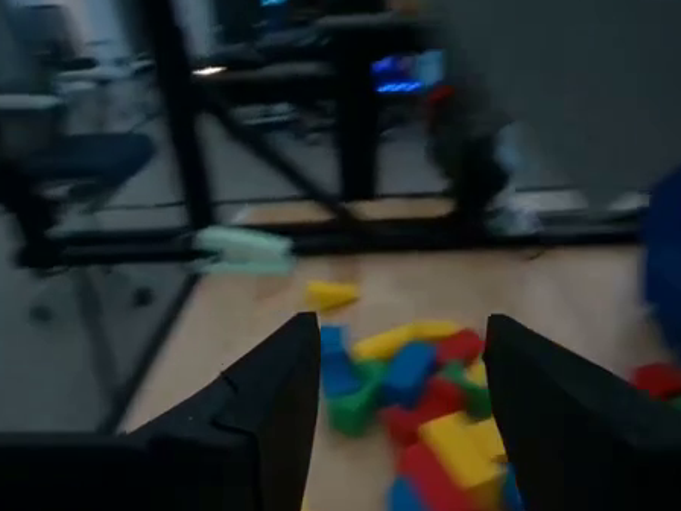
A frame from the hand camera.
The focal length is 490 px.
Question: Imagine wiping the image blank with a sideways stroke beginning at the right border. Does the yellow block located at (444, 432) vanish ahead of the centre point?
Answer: yes

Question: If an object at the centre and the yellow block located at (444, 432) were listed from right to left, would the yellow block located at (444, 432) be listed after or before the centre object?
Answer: before

